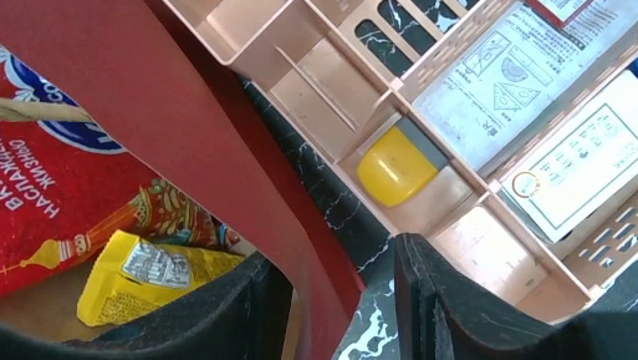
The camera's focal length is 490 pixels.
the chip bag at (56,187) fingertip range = 195 millimetres
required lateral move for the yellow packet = left
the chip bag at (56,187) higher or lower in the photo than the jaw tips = higher
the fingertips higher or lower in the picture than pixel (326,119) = lower
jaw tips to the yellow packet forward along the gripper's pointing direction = 63 millimetres
